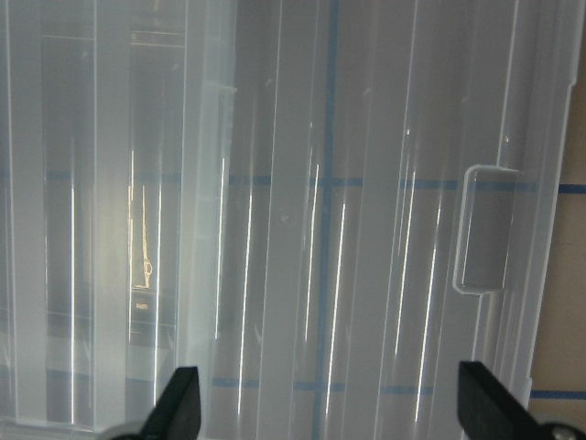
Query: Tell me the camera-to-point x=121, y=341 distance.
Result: 19.1 in
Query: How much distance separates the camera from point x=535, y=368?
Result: 19.2 in
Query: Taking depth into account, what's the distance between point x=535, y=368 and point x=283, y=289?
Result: 12.0 in
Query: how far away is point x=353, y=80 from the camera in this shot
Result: 17.7 in
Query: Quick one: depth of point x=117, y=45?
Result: 17.3 in
